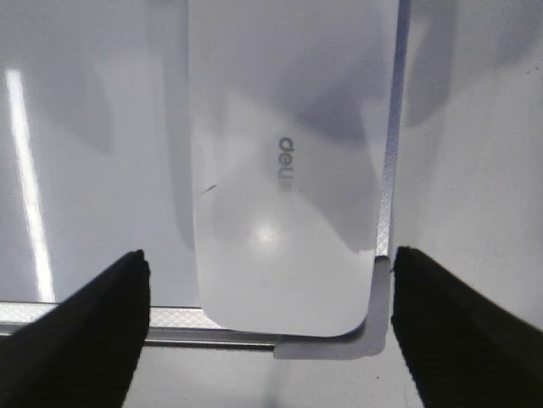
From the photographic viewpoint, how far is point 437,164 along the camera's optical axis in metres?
0.17

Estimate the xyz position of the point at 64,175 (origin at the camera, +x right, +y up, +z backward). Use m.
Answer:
(-0.088, 0.005, -0.175)

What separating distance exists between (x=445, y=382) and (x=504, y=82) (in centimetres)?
12.1

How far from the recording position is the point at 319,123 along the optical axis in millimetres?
130

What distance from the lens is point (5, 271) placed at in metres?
0.19

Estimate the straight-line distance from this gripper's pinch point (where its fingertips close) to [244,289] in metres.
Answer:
0.03

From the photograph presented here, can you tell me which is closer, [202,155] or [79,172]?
[202,155]

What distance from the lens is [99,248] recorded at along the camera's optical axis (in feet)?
0.61

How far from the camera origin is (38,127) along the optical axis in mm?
170

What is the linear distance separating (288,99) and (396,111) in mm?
57

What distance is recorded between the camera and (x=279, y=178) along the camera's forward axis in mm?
136

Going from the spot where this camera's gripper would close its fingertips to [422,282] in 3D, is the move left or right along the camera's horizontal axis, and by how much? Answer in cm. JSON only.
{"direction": "right", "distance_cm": 3.6}

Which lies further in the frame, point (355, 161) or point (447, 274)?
point (355, 161)

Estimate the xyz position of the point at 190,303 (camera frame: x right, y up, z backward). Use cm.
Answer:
(-3.7, -5.2, -18.9)

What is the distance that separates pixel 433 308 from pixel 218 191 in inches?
2.94

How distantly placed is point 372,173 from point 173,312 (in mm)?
112

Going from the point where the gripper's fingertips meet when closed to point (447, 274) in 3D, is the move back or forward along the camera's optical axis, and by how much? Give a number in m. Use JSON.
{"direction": "back", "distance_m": 0.021}

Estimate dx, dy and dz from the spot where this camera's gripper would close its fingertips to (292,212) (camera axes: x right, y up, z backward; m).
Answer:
(0.007, 0.018, -0.018)

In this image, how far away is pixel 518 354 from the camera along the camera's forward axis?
7.0 cm

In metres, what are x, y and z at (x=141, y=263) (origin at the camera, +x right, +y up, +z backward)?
(-0.035, -0.020, -0.112)

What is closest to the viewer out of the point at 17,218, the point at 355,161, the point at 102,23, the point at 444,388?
the point at 444,388

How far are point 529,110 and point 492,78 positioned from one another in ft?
0.07

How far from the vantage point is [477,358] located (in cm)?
7.6

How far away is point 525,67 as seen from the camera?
0.523ft

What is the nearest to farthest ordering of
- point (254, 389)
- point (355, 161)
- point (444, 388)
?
point (444, 388) < point (355, 161) < point (254, 389)

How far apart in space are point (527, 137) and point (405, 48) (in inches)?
2.39

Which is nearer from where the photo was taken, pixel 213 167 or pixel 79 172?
pixel 213 167
